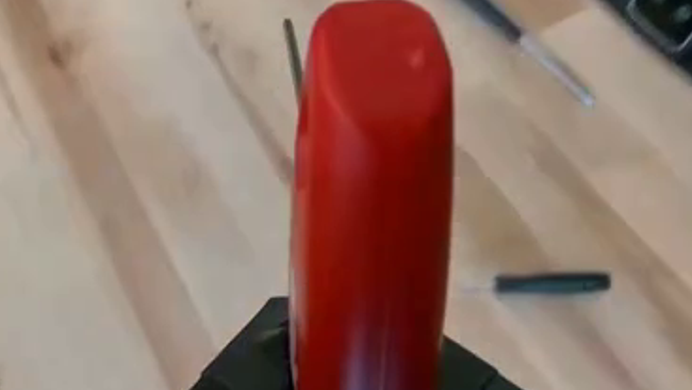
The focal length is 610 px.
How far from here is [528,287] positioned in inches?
12.50

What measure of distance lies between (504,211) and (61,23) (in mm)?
321

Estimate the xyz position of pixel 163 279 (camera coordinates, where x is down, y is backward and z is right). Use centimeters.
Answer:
(4.6, -32.3, -10.0)

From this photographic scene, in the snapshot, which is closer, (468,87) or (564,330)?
(564,330)

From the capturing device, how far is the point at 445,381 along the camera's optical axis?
0.243 ft

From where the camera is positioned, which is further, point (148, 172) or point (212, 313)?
point (148, 172)

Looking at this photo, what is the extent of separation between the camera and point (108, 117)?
14.76 inches

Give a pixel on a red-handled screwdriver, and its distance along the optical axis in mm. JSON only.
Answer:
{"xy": [372, 253], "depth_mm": 55}

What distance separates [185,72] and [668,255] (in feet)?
0.979

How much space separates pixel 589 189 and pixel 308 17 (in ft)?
0.676

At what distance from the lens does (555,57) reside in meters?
0.395

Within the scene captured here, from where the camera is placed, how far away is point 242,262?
0.329 m

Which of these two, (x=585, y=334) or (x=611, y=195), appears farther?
(x=611, y=195)

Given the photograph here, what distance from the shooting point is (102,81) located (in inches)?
15.28

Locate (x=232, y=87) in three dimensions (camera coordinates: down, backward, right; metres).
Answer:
(-0.068, -0.386, -0.073)

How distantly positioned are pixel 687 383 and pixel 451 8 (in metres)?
0.258

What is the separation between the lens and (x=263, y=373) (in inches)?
2.87

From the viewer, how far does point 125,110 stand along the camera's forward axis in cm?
37.7
